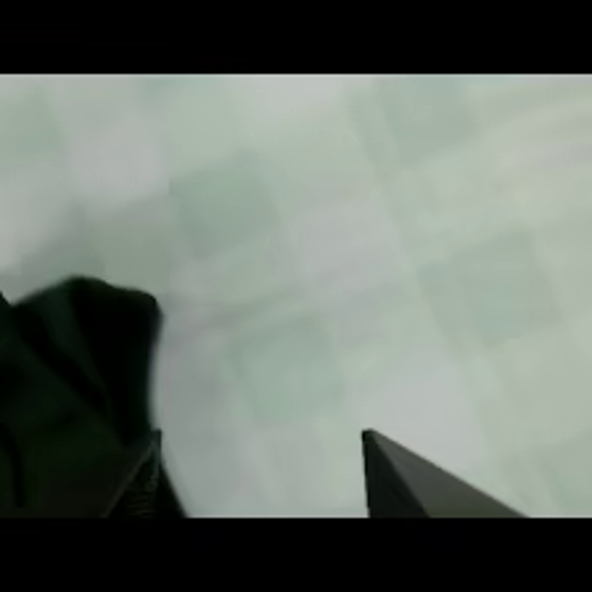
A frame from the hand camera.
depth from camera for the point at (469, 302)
21.9 centimetres

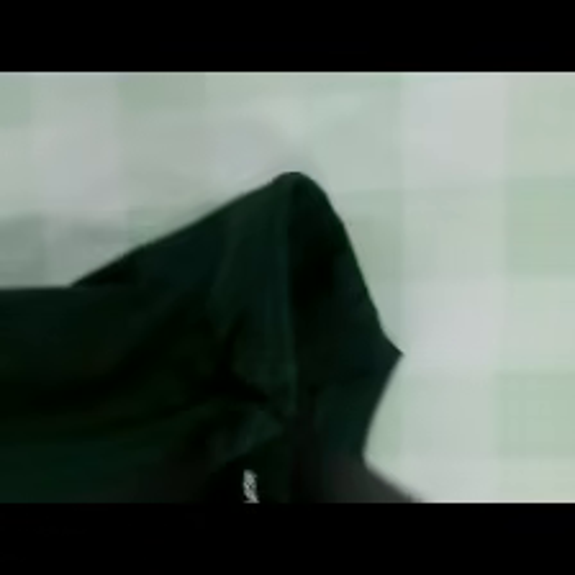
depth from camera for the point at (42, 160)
26.2 centimetres

